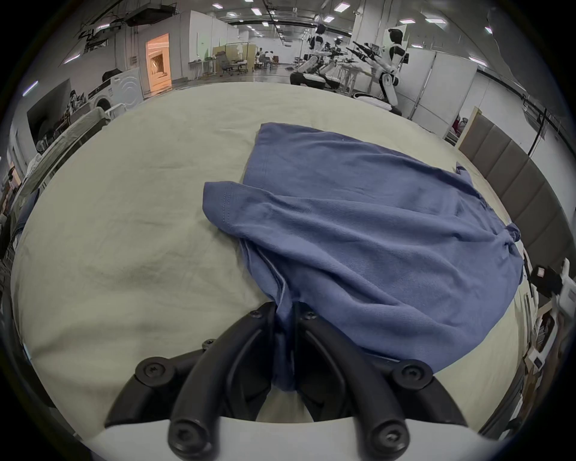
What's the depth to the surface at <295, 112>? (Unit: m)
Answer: 0.305m
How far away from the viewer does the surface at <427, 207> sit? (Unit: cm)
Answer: 20.5cm
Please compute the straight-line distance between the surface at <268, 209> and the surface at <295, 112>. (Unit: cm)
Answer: 27.7cm
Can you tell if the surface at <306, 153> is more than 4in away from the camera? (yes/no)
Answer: Yes
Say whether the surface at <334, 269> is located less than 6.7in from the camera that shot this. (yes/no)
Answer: Yes
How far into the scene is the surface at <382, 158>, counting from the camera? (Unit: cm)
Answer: 24.1cm
